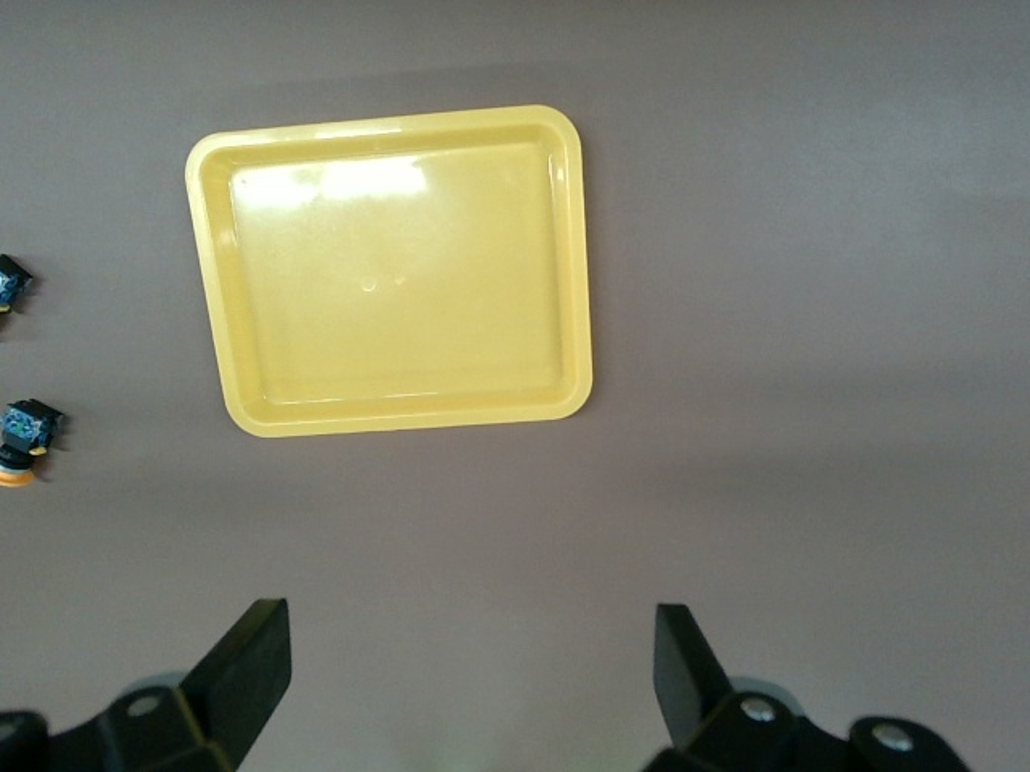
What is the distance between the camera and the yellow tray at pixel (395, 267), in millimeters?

Approximately 564 mm.

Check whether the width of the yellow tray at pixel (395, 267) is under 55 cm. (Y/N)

Y.

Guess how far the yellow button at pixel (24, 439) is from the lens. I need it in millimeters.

Approximately 580 mm.

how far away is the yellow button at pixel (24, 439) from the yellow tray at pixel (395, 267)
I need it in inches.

Approximately 15.2 in.

